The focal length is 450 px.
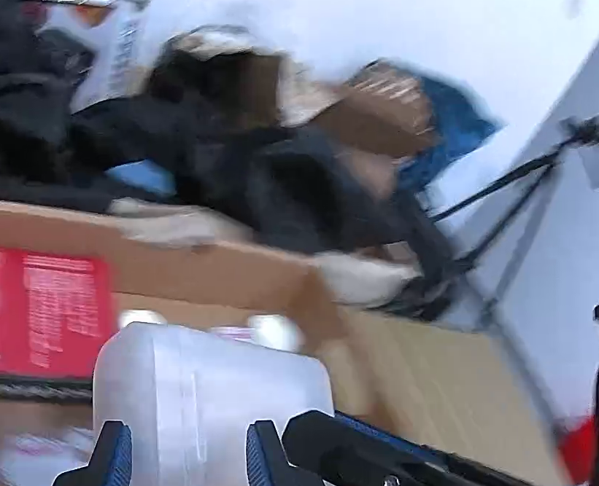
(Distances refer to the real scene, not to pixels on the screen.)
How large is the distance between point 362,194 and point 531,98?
1121 millimetres

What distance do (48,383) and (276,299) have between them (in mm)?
237

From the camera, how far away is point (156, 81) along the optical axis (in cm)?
72.2

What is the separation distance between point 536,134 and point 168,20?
130.3 cm

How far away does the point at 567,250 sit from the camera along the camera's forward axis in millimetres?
2106

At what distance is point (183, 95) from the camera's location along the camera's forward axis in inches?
26.03

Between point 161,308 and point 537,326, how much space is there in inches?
92.33

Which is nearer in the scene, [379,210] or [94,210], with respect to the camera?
[94,210]

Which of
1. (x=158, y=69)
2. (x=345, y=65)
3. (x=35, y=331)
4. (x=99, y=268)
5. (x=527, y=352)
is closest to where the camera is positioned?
(x=35, y=331)

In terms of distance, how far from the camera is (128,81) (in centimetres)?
71.3

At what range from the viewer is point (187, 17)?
74.5cm

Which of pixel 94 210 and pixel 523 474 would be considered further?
pixel 523 474

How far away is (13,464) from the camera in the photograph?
187 mm

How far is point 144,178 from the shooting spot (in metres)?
0.598

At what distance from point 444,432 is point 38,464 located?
42.5 cm

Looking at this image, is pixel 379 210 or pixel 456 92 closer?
pixel 379 210

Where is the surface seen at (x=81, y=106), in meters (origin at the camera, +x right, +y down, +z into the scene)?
(-0.352, -0.246, 0.676)

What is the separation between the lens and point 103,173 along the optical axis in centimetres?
52.2

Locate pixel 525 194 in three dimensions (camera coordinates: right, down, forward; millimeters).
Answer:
(641, -157, 1148)

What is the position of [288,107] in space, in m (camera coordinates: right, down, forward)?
(-0.008, -0.189, 0.612)

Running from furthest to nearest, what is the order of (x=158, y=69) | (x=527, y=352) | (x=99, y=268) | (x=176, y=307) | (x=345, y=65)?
(x=527, y=352)
(x=345, y=65)
(x=158, y=69)
(x=176, y=307)
(x=99, y=268)

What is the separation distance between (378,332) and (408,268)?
0.611 feet

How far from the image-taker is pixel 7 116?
362mm
